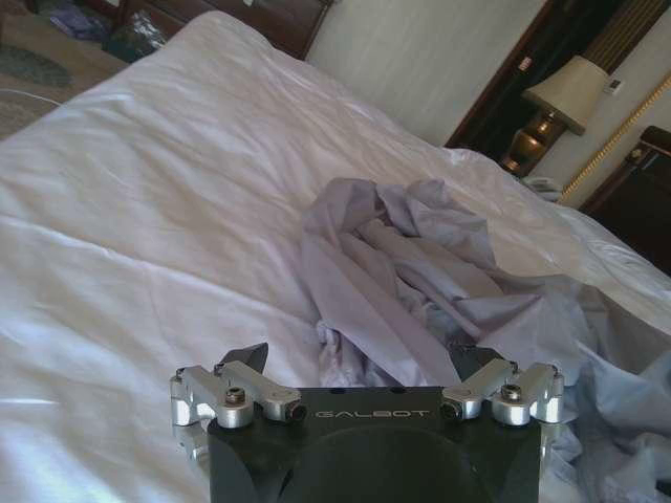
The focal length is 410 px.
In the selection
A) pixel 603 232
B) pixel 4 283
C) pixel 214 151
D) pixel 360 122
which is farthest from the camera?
pixel 603 232

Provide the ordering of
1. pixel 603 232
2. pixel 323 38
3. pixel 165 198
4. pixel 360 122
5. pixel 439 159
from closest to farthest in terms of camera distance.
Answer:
pixel 165 198 < pixel 360 122 < pixel 439 159 < pixel 603 232 < pixel 323 38

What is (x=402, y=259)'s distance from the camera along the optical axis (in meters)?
0.459

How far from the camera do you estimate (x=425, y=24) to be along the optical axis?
3.319 meters

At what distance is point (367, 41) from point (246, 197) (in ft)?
10.947

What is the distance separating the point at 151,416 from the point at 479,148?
401.2cm

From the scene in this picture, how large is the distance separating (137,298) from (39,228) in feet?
0.260

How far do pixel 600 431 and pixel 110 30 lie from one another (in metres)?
3.138

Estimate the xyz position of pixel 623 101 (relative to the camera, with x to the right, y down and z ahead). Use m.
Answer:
(1.651, -0.902, 2.371)

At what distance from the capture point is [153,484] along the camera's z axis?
194 mm

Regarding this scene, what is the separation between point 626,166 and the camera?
7.088ft

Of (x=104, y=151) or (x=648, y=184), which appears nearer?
(x=104, y=151)

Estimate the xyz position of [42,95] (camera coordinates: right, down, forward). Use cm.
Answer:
(-120.1, -65.5, 166.5)

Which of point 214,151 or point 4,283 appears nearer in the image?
point 4,283

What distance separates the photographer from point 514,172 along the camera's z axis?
2.642 m

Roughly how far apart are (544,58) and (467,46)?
2.150 feet

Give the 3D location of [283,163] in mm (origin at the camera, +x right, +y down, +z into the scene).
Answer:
(-79, -136, 605)

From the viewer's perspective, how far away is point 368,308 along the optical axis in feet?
1.065

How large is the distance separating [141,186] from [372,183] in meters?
0.337

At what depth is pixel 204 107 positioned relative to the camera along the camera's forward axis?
60.7cm

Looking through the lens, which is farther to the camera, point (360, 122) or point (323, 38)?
point (323, 38)

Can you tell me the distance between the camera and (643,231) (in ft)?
6.509

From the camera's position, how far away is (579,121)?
7.714 ft
